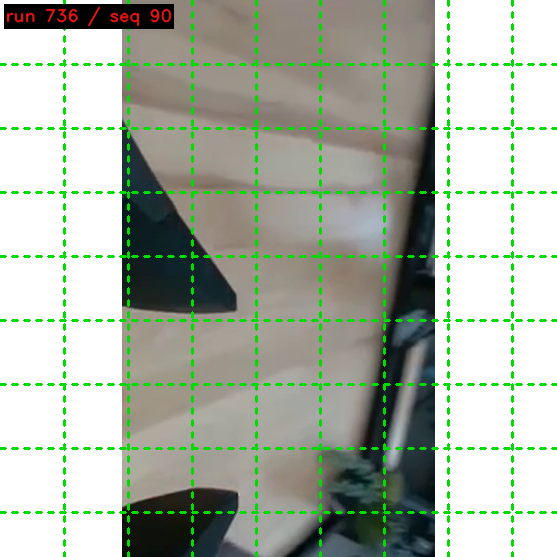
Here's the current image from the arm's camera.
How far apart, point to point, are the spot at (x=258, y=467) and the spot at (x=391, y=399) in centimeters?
about 30.5 centimetres
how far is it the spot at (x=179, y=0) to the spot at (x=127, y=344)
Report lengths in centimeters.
about 22.1 centimetres
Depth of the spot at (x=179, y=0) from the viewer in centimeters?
about 33.3 centimetres
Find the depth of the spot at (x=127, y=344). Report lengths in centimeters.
about 35.4 centimetres
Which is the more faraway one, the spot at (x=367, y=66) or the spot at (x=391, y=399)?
the spot at (x=391, y=399)
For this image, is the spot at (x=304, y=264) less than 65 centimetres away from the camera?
yes
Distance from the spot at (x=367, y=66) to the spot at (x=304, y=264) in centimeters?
about 20.1 centimetres
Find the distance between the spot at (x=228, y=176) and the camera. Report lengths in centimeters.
about 39.8 centimetres
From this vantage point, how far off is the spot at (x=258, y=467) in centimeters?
about 52.6 centimetres
